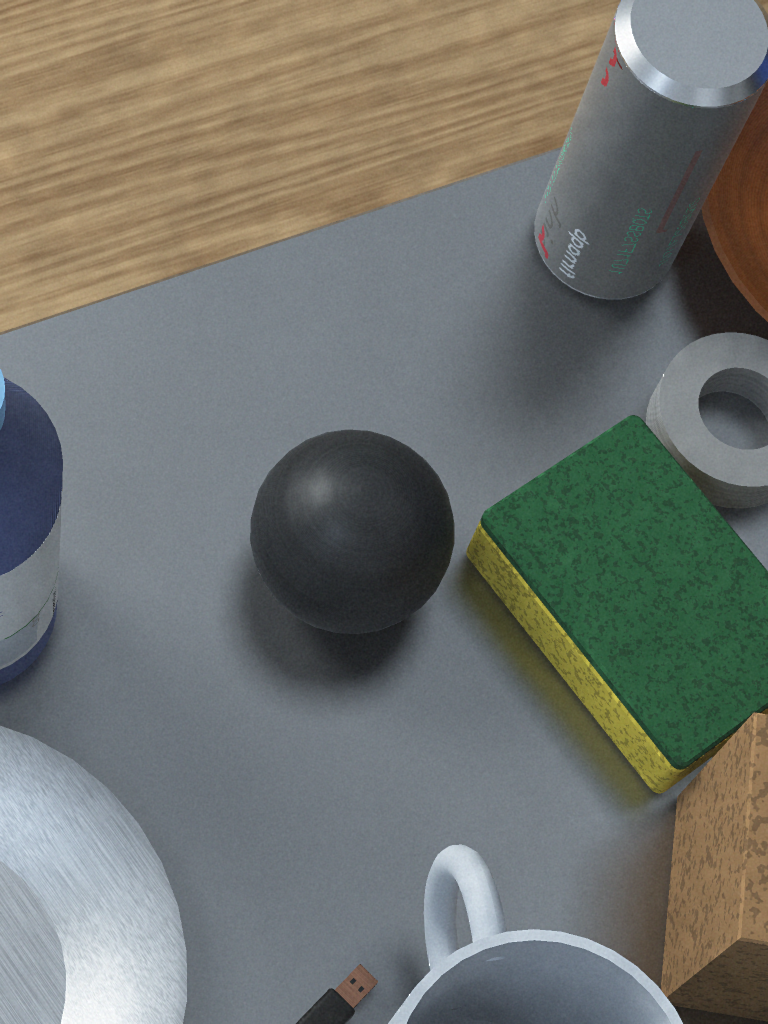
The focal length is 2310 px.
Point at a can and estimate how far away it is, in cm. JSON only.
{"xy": [650, 140], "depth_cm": 74.4}
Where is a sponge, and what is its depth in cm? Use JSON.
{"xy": [635, 598], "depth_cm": 75.8}
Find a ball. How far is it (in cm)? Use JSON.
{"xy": [352, 531], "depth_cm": 72.0}
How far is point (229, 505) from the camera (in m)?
0.787
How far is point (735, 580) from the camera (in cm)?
76.6
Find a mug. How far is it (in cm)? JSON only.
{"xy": [517, 964], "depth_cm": 65.3}
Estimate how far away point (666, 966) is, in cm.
73.9
